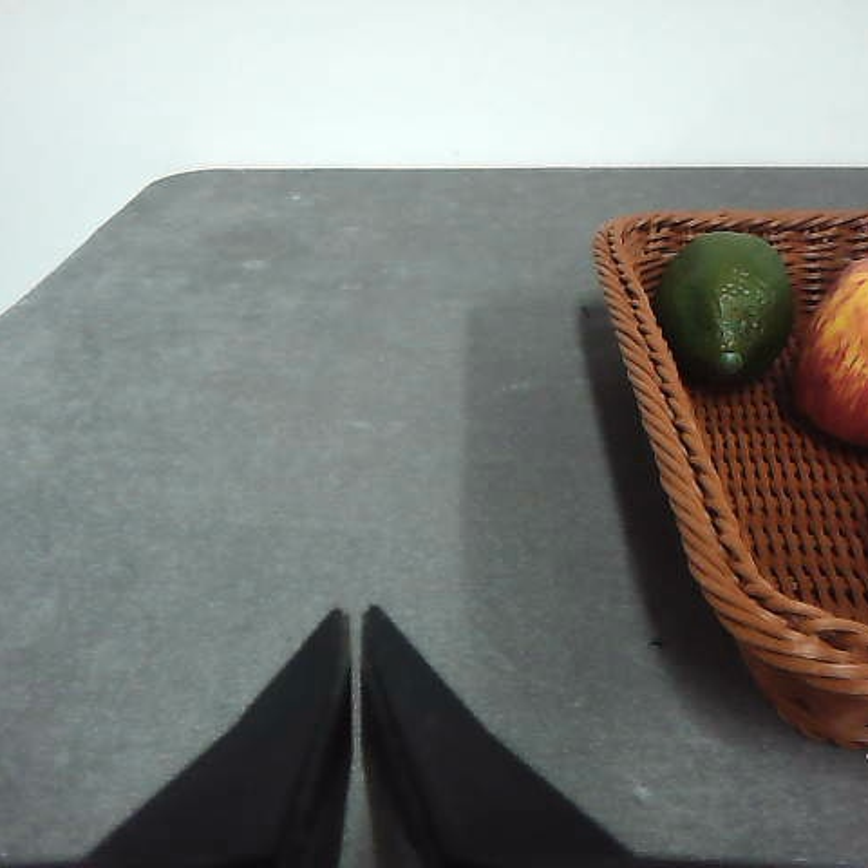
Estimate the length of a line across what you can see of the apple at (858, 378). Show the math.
Real size ≈ 6.9 cm
Edge pixels: (858, 261), (858, 443)
Size in the image = 443 − 261 = 182 px
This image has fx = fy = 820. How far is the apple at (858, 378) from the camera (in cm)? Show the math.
Depth = focal length × real size ÷ size in the image = 820 × 6.9 ÷ 182 = 31.1 cm
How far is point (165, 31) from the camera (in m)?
0.659
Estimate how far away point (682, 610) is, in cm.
27.5
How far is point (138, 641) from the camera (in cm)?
27.2
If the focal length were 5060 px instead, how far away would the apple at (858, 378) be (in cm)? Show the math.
Depth = focal length × real size ÷ size in the image = 5060 × 6.9 ÷ 182 = 191.8 cm
